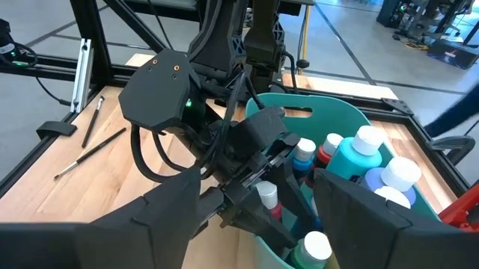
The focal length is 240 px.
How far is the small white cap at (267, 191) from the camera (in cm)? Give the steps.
True size ≈ 3.0 cm
Edge pixels: (263, 181), (274, 206)
Apparent size = sqrt((274 - 263)^2 + (206 - 181)^2) = 27 px
Distance from the camera = focal length * true size / apparent size = 240 * 3.0 / 27 = 26.7 cm
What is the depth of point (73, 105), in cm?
48.6
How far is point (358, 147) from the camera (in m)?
0.269
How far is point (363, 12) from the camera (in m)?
4.884
